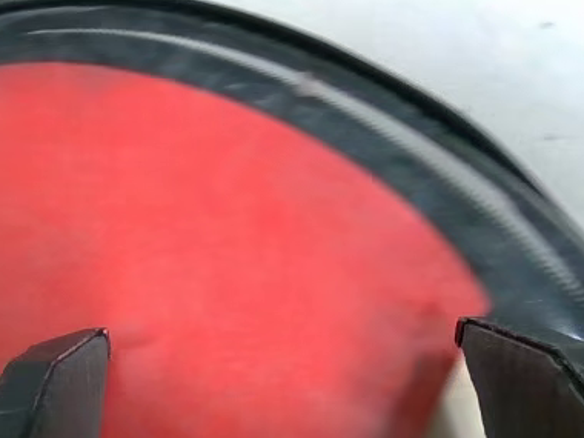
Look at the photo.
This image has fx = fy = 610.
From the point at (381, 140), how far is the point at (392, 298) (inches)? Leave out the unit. 1.3
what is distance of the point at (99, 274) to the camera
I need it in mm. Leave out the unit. 114
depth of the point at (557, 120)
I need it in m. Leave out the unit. 0.141
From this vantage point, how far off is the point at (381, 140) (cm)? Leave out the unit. 12.9
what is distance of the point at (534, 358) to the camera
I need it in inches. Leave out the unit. 3.4
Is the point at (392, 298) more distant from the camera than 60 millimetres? yes
